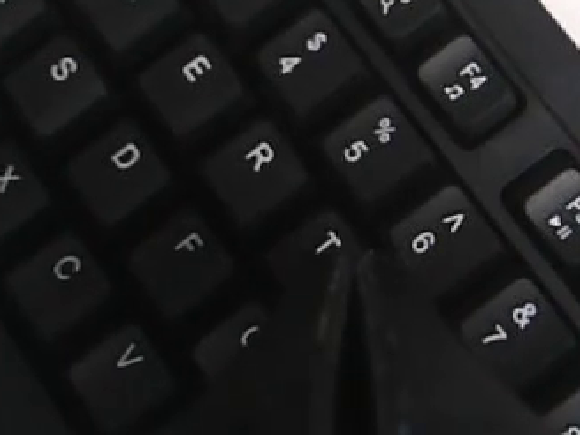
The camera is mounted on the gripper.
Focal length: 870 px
What's the range from the camera to the keyboard at (131,68), in cm? Leave out the unit.
15.3
Tell me which of the spot at (462,356) and the spot at (573,389) sits nearer to the lens.
spot at (462,356)
If you stretched a string from the keyboard at (131,68) straight to the spot at (167,299), how long would it be, in cm? Leave out the unit.
4.1
